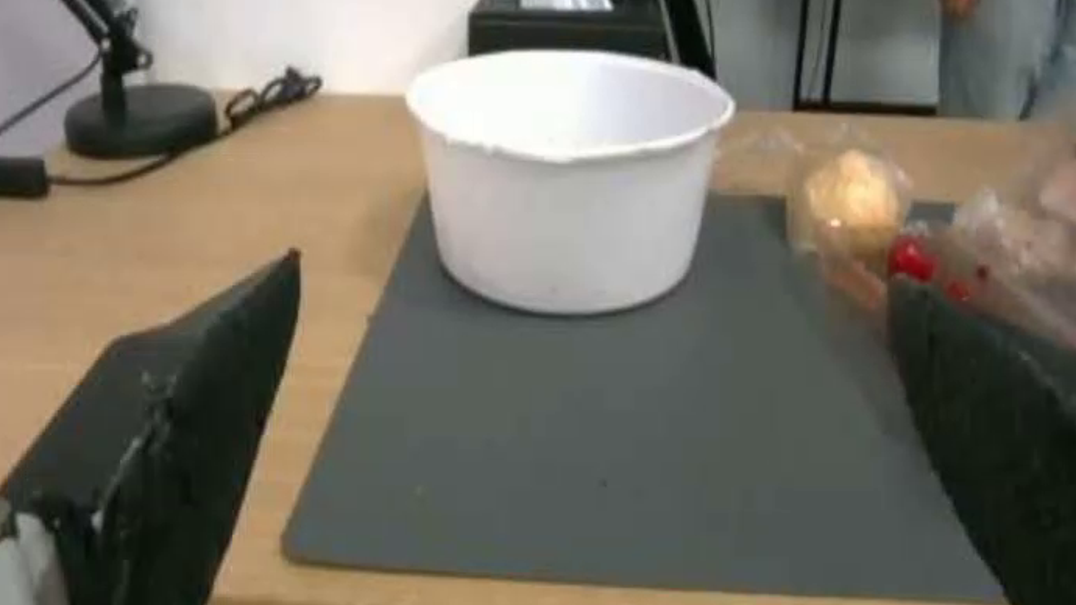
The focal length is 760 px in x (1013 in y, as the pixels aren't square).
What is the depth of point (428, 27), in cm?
90.1
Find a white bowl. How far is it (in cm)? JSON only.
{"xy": [569, 159], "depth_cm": 44.2}
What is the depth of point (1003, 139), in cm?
81.5
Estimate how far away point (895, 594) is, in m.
0.322
